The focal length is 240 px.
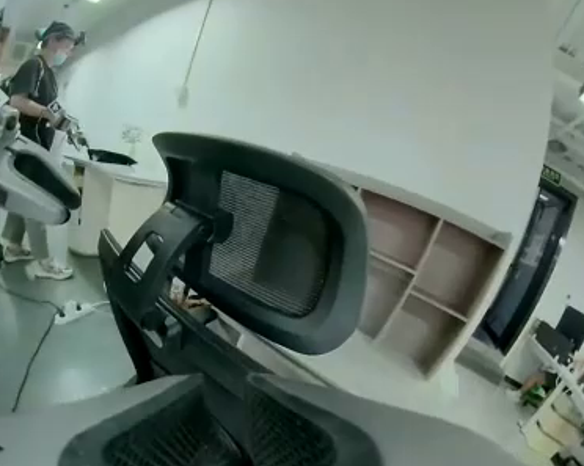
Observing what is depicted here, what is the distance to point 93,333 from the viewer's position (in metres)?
0.81

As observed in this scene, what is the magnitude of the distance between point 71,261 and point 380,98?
2139 mm

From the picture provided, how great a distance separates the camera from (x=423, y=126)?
3.289 ft

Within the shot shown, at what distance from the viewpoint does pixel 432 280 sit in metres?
0.91

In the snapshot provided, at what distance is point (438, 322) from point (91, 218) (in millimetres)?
2076

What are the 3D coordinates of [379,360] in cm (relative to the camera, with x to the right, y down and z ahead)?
(35.2, 46.4, 83.9)

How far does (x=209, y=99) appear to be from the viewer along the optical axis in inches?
59.10

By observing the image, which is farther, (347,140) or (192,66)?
(192,66)

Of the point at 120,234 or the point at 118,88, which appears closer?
the point at 120,234

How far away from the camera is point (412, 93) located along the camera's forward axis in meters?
1.01

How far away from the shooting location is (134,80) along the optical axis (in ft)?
6.21

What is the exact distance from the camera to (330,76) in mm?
1160

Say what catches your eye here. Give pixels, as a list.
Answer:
- mesh panel (278,243)

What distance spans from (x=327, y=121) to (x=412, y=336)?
104.0cm

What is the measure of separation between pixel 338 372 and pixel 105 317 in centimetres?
115.5

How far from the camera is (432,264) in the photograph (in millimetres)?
914

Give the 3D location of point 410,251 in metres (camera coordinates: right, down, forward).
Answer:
(0.471, 0.065, 0.942)

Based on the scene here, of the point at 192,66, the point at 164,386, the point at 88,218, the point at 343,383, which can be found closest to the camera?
the point at 164,386
